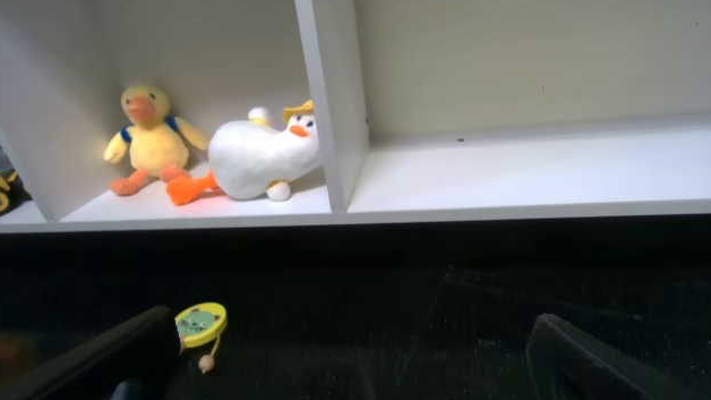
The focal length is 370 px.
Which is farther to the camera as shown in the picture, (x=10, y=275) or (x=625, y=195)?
(x=10, y=275)

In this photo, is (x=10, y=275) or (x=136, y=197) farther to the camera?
(x=10, y=275)

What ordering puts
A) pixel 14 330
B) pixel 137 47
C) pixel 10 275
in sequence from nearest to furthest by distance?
pixel 14 330, pixel 137 47, pixel 10 275

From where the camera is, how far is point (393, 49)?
1.445 ft

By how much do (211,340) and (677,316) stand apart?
1.248 ft

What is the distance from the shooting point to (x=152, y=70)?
18.06 inches

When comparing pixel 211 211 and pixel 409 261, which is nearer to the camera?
pixel 211 211

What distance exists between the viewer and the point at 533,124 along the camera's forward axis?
45.5 cm

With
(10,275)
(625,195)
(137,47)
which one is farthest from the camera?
(10,275)

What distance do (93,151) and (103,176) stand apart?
3.0 cm

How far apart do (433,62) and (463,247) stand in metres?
0.219

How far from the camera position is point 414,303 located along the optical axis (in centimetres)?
33.9

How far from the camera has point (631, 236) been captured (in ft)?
1.223

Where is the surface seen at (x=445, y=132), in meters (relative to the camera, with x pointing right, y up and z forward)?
(0.115, 0.087, 0.477)

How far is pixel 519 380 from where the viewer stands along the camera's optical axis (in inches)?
10.21

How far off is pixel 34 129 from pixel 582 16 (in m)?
0.575

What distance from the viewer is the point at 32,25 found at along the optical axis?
1.194ft

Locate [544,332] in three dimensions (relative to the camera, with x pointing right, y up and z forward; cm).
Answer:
(4.6, -3.2, 8.9)

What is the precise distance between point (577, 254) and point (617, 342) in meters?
0.105

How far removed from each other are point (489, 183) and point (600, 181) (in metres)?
0.090

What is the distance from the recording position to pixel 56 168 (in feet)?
1.240

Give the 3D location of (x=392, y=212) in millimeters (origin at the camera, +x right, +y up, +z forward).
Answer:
(32, -11, 320)

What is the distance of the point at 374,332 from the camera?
0.314 m
